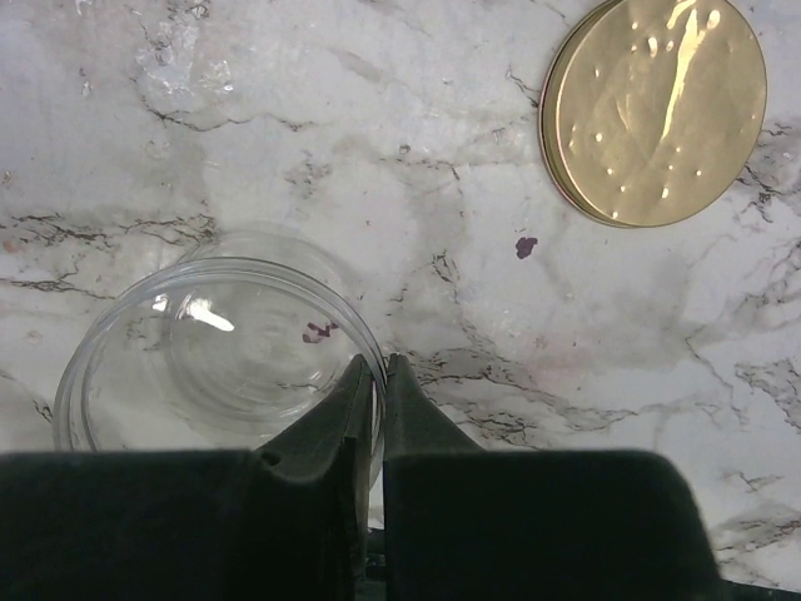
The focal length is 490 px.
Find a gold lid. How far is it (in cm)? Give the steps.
Location: (652, 109)
Edges: (541, 113), (764, 113)
Apparent size = 764 − 541 = 223 px
Physical size ≈ 8.3 cm
Distance from the camera = focal length × physical size / apparent size = 490 × 8.3 / 223 = 18.2 cm
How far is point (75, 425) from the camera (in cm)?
19.1
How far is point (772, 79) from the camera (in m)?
0.189
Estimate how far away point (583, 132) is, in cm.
17.4
